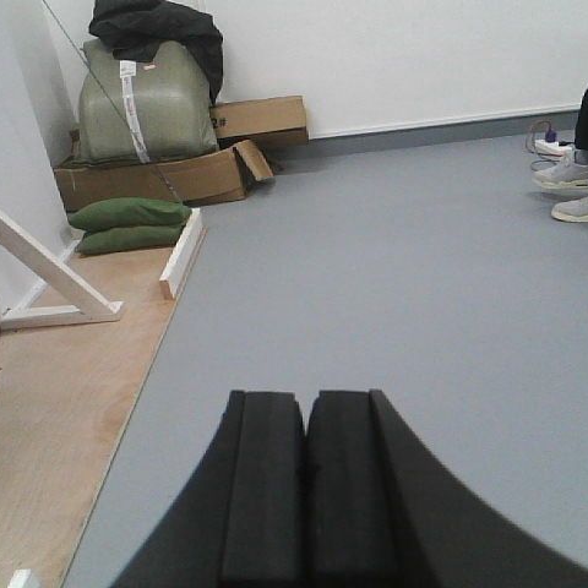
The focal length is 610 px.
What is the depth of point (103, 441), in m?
1.478
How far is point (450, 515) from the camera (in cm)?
9.1
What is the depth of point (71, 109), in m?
3.292
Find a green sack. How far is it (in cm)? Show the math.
Pixel: (103, 214)
Opposite edges: (70, 217), (188, 209)
Span in the image = √((188 - 70)² + (217 - 209)²) = 118 px
True span ≈ 47.5 cm
Depth = focal length × true span / span in the image = 610 × 47.5 / 118 = 245.6 cm
